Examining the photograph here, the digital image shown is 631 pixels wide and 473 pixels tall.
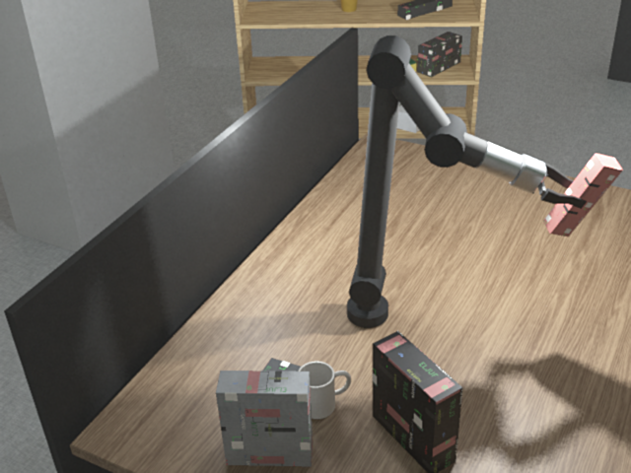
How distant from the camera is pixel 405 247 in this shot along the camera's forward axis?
82.23 inches

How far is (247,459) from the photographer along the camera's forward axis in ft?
5.077

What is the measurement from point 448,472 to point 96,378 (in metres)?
0.714

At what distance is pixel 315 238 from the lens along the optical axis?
213.3 centimetres

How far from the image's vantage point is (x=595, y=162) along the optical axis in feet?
5.074

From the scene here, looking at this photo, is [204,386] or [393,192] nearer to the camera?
[204,386]

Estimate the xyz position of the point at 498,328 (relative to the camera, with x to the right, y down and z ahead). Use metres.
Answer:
(0.399, 0.201, 1.837)

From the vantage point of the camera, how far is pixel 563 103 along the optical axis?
158.11 inches

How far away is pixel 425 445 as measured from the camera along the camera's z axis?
149.8cm

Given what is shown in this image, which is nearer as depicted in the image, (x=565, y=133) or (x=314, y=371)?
(x=314, y=371)

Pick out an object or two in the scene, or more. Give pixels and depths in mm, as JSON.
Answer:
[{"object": "box", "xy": [265, 417], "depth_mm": 1478}]

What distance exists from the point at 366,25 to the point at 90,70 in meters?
0.981

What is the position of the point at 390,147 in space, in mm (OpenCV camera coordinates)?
(144, -170, 1607)

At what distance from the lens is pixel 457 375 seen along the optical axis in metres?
1.725

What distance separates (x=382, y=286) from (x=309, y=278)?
0.822ft

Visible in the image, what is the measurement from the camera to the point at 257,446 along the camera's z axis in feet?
5.004

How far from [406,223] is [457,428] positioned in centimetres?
77.9

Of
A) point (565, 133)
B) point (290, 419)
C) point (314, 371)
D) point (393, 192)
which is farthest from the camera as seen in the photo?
point (565, 133)
